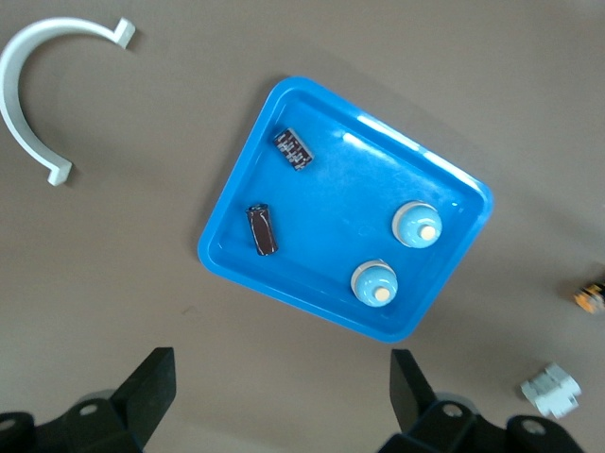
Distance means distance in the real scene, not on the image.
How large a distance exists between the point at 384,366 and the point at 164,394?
51.1 centimetres

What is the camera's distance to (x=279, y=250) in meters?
0.499

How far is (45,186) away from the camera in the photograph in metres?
0.435

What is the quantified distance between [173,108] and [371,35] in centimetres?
24.9

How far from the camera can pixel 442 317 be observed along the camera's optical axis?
1.889 feet

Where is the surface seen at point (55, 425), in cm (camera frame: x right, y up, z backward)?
(-7.2, -5.6, -10.5)

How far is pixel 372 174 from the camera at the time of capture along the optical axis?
48.3 centimetres

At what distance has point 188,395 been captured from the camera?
0.556 m

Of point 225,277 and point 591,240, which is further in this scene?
point 591,240

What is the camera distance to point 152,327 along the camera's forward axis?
20.17 inches

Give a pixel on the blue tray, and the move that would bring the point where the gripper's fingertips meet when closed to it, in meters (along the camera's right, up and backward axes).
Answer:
(284, 94), offset (-0.014, 0.215, -0.247)

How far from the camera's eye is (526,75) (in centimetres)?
47.2

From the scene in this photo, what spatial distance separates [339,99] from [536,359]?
0.562 m

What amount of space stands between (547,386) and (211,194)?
2.110ft

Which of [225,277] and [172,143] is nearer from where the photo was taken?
[172,143]

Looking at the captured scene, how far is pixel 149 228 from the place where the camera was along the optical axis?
1.534 feet

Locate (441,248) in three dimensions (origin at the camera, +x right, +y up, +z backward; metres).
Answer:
(0.195, -0.026, -0.523)
